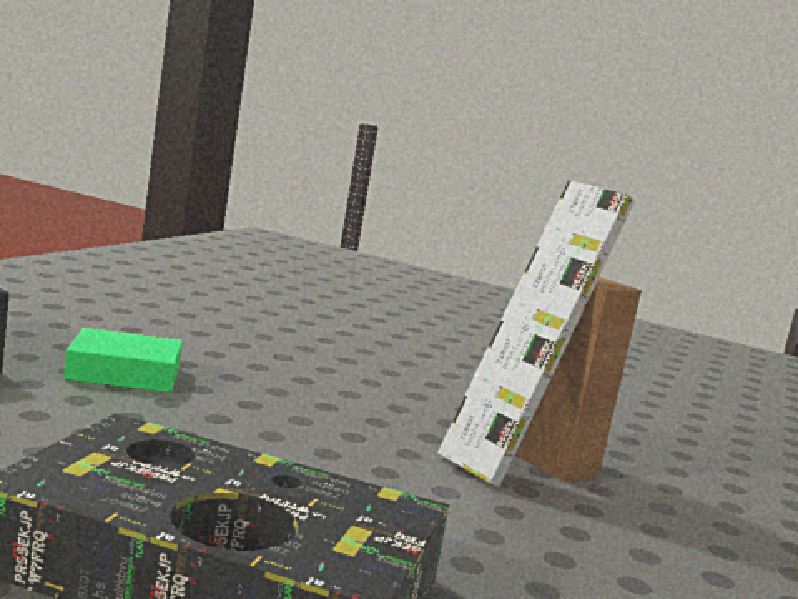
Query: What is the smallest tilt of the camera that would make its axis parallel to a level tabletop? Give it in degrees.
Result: 12
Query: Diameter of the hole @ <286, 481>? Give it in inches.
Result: 0.6
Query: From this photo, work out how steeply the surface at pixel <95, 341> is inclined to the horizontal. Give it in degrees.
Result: 0
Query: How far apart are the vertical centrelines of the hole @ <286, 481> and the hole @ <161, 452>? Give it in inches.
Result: 2.4
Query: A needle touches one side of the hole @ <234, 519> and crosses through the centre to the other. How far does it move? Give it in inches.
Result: 2.1
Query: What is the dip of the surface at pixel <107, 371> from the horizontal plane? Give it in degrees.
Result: 90
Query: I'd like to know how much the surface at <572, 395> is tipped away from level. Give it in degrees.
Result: 90
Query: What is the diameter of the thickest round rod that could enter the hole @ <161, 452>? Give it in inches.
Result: 1.2
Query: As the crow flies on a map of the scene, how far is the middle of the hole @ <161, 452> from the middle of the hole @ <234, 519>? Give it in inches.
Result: 2.8
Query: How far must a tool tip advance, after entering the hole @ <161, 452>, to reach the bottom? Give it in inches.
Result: 0.3
